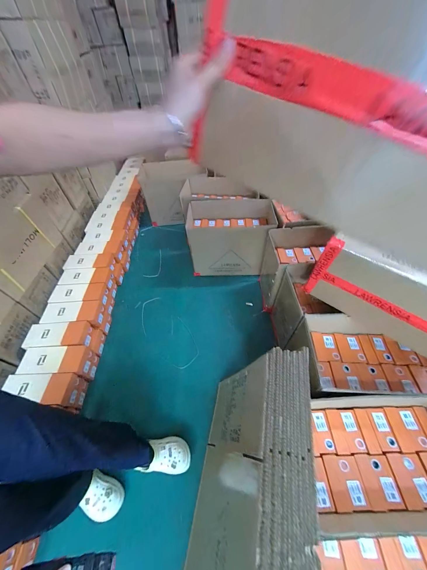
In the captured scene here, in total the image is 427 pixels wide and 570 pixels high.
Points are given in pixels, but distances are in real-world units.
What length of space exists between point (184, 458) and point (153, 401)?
335 mm

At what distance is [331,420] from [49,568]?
2.515ft

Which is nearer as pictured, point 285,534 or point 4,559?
point 285,534

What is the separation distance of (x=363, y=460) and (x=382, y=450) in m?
0.076

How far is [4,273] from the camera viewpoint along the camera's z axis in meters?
0.979

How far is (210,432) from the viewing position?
0.955 metres

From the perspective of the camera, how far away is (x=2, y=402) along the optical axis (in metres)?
0.478

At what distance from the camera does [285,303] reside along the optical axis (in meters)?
1.235

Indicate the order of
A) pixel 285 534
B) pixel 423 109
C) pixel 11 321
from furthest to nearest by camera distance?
pixel 11 321 > pixel 285 534 > pixel 423 109

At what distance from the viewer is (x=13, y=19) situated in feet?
3.566

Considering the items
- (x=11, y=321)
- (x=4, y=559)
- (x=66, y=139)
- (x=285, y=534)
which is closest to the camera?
(x=66, y=139)

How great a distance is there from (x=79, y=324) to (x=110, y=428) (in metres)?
0.548

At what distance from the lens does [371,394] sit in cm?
63.6

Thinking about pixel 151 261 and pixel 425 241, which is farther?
pixel 151 261

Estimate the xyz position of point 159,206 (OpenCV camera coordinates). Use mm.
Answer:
(-444, -646, 1728)

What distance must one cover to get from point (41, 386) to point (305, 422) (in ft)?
3.436

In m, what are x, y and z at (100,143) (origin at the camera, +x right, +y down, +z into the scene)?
(-0.147, -0.184, 0.273)

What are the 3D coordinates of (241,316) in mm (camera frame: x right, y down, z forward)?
(175, 201, 1329)

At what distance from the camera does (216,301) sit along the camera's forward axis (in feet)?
4.578

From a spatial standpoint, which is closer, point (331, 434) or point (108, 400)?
point (331, 434)

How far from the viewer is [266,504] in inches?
17.11

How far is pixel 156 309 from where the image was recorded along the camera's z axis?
54.84 inches

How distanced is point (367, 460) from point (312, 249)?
96.2 centimetres
